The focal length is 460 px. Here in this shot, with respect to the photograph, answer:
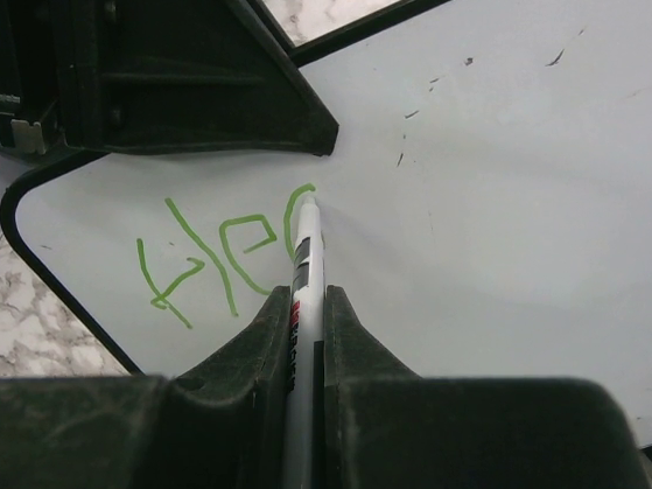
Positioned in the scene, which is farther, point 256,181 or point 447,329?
point 447,329

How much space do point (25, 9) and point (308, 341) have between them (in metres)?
0.10

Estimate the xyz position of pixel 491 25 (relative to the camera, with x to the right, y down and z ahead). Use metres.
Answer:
(0.056, -0.074, 0.151)

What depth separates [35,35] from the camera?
112 millimetres

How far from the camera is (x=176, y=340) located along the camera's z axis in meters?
0.22

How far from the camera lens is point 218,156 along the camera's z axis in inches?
6.67

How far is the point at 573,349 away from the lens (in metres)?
0.24

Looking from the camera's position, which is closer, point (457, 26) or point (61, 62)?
point (61, 62)

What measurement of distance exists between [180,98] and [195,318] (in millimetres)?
106

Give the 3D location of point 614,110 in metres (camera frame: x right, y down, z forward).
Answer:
(0.108, -0.050, 0.168)

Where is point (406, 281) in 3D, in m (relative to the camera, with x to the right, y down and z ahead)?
(0.037, 0.017, 0.209)

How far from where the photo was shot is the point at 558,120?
0.17 meters

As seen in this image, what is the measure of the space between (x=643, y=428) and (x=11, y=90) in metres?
0.36

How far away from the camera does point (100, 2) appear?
0.11 m

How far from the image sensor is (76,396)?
0.04 meters

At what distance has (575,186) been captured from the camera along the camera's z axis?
0.605 feet

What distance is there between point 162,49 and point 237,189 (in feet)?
0.19

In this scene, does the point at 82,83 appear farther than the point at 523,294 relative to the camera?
No

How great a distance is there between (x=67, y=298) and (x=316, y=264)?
0.405 feet

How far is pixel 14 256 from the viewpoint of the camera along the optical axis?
53.7 centimetres

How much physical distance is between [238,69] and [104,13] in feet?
0.13

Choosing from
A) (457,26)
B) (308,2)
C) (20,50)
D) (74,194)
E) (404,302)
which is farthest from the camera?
(308,2)

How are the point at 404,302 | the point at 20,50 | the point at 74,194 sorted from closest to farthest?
the point at 20,50, the point at 74,194, the point at 404,302
